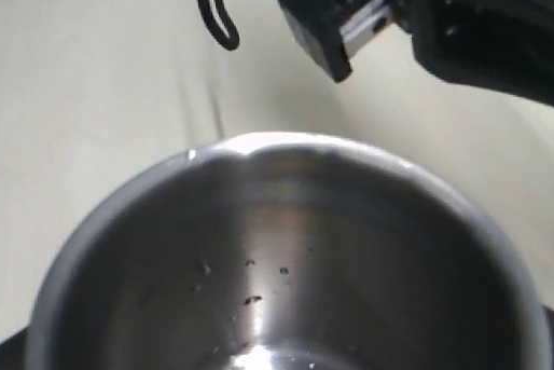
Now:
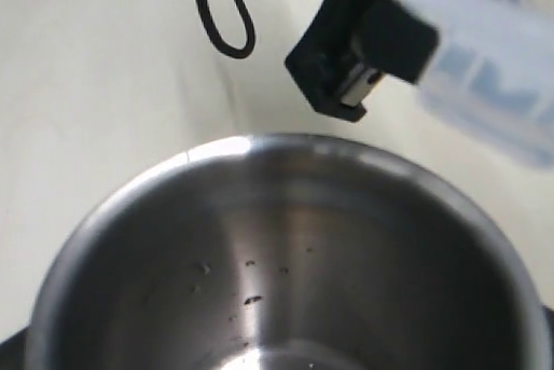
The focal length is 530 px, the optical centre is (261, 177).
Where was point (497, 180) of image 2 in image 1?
[499, 145]
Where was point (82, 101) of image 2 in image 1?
[111, 109]
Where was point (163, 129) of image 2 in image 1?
[188, 128]
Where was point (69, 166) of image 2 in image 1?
[109, 170]
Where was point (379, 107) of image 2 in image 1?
[384, 86]
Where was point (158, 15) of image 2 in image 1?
[168, 18]
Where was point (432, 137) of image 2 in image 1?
[436, 110]
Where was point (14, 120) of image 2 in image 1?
[53, 132]
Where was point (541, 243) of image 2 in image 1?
[543, 199]
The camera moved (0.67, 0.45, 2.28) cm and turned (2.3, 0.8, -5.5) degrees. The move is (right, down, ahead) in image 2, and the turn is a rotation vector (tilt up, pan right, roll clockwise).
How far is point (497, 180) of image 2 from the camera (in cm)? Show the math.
In image 1: (499, 145)
Lens distortion: small
With the camera's turn undone = (499, 145) rotated by (-2.3, -0.8, 5.5) degrees = (491, 189)
Parallax in y = 189 - 180 = 9 px, too small to triangulate
Depth ≈ 24.1 cm
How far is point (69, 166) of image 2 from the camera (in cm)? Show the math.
In image 1: (109, 170)
Lens distortion: small
With the camera's turn undone = (109, 170) rotated by (-2.3, -0.8, 5.5) degrees = (101, 176)
Parallax in x = 101 - 69 = 32 px
Pixels from centre = 101 - 261 = -160 px
Depth = (focal length × move right - pixels from centre × move ahead) / parallax = (530 × 0.67 - (-160) × 2.28) / 32 = (355.1 - (-364.8)) / 32 = 719.9 / 32 = 22.5 cm
